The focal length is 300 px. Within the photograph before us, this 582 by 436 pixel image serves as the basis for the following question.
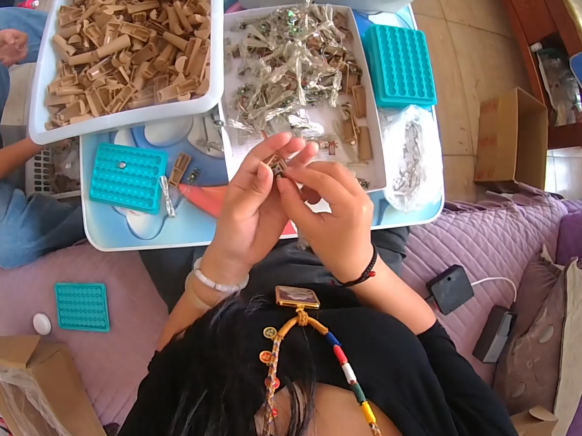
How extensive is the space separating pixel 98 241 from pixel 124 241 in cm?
4.9

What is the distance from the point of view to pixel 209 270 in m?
0.299

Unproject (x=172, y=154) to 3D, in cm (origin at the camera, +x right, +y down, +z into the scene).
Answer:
(-17.7, -9.4, 42.1)

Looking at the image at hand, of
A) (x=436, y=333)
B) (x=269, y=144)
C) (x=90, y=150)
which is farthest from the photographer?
(x=90, y=150)

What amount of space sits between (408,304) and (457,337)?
37.4cm

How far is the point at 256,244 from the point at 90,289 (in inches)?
16.58

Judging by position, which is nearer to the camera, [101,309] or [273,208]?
[273,208]

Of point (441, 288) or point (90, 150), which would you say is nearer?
point (90, 150)

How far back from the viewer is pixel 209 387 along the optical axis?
186 mm

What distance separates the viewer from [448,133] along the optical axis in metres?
1.038

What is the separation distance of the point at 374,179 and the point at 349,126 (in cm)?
8.9

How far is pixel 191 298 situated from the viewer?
1.014ft

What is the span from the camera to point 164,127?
413mm

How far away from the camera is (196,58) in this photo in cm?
32.8

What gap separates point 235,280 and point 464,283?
0.438 m

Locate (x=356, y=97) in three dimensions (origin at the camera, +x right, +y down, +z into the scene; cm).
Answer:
(9.8, -18.0, 41.8)

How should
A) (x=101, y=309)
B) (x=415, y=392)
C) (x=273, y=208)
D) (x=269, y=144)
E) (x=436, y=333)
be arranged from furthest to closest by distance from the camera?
1. (x=101, y=309)
2. (x=436, y=333)
3. (x=273, y=208)
4. (x=269, y=144)
5. (x=415, y=392)

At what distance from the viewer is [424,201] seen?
42.5cm

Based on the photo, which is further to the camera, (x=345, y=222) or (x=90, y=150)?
(x=90, y=150)

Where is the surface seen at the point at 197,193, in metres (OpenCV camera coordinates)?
(-0.134, -0.035, 0.421)

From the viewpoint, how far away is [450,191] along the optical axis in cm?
105.4

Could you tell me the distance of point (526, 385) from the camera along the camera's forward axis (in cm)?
48.4

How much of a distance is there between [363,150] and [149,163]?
31.9 centimetres
